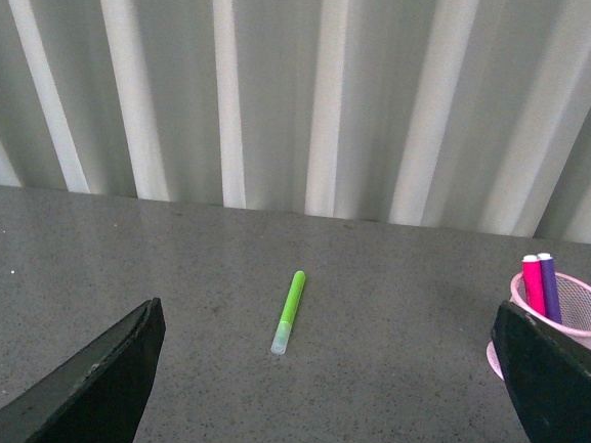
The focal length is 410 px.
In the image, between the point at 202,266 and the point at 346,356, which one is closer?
the point at 346,356

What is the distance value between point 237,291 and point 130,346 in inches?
17.61

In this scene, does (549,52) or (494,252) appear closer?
(549,52)

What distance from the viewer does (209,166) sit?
0.716 m

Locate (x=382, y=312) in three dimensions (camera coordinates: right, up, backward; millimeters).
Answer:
(107, -112, -500)

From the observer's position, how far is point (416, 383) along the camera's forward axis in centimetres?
41.2

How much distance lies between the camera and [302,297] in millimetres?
517

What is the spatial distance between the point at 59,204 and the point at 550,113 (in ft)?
2.560

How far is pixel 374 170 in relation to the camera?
26.69 inches

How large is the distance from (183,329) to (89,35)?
1.532 feet

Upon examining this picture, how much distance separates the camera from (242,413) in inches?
14.62

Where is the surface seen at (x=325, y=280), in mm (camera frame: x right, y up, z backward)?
(40, -80, -548)

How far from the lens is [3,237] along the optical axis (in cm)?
60.1

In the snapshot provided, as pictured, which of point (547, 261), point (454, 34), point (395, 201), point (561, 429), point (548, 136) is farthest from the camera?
point (395, 201)

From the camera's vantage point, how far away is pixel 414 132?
2.024ft

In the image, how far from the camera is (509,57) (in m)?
0.573

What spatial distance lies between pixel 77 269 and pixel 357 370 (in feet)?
1.281

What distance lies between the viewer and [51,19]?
1.891 ft

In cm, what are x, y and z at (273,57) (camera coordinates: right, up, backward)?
(-3.1, 23.6, -59.4)

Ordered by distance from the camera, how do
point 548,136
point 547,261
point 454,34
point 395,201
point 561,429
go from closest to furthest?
point 561,429 → point 547,261 → point 454,34 → point 548,136 → point 395,201

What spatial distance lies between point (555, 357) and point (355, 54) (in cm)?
53.4

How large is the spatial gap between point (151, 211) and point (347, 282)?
0.358 metres
